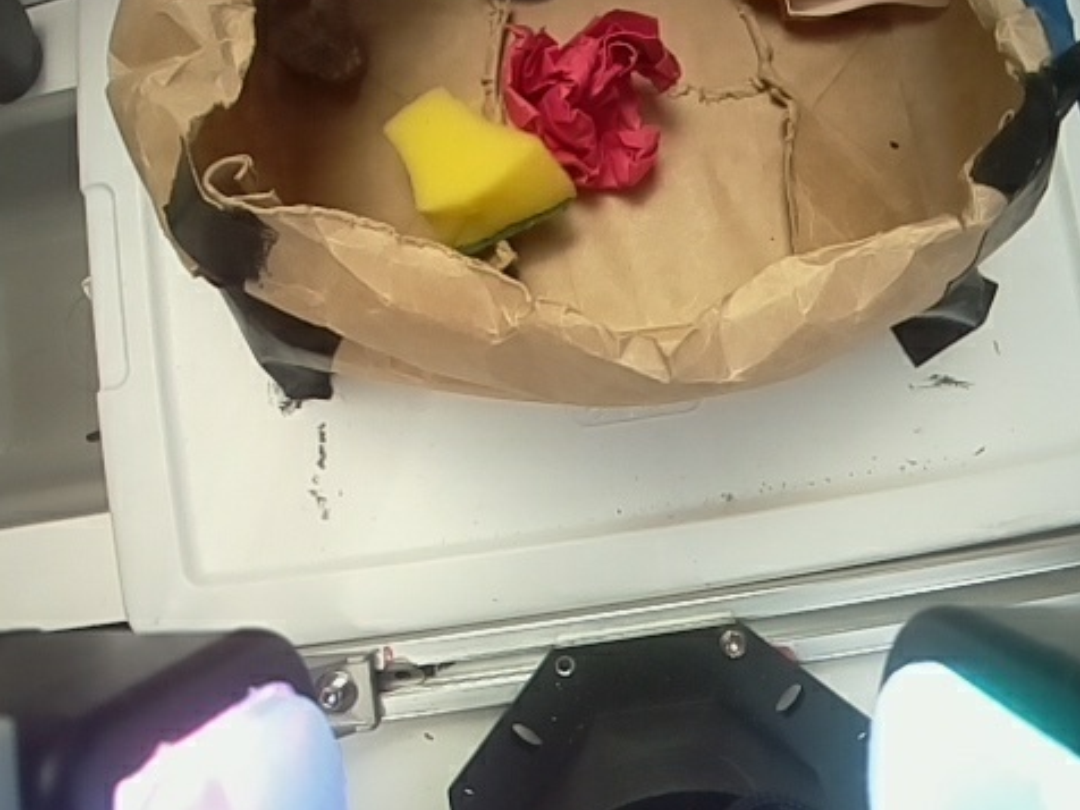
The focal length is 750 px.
<question>If an outpainting tool extended the scene outward past the metal rail seen at (840, 618), away from the sponge seen at (479, 166), which border would grow, left or right?</question>
<answer>right</answer>
<question>Sweeping a vertical line from the image's left edge toward its right, would it reach the metal rail seen at (840, 618) before the sponge seen at (479, 166)?</question>
<answer>no</answer>
<question>If the picture were flipped upside down, would the sponge seen at (479, 166) be above the metal rail seen at (840, 618)?</question>
<answer>no</answer>
